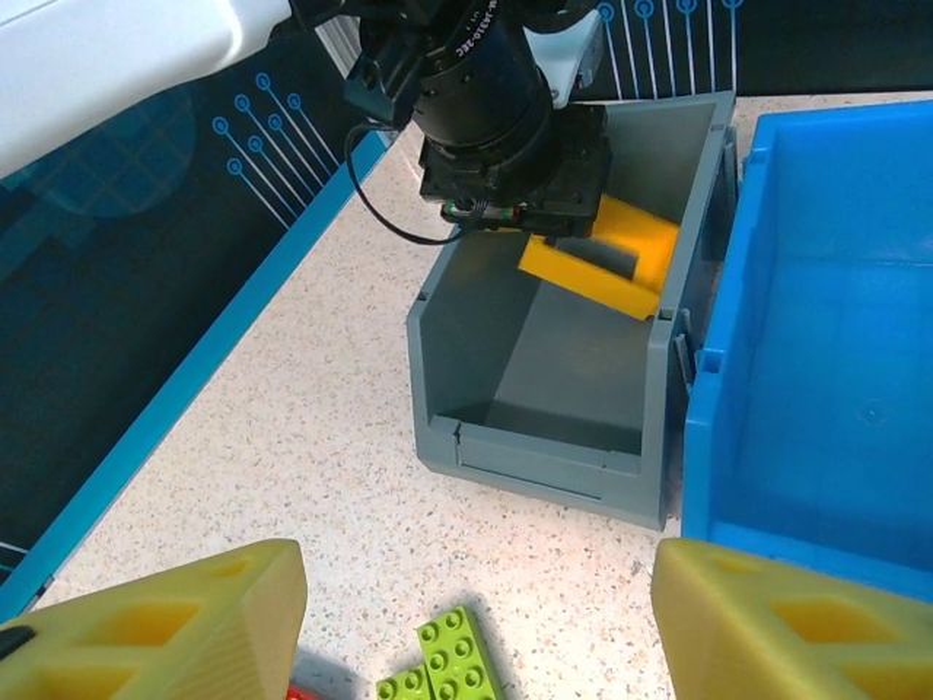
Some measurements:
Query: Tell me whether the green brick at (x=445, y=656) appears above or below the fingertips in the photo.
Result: below
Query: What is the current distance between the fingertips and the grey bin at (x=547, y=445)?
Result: about 23.1 centimetres
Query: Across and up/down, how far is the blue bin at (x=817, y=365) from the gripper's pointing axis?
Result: 20.9 centimetres right; 8.5 centimetres down
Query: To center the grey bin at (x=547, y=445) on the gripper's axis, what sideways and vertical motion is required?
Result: 4.2 centimetres right; 11.4 centimetres down
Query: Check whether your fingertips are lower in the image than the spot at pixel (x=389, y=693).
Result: no
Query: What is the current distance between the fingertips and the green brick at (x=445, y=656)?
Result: about 25.8 centimetres
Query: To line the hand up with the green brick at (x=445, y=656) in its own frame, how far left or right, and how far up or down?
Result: 1.5 centimetres left; 21.6 centimetres down
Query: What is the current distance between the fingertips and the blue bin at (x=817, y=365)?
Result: about 32.8 centimetres
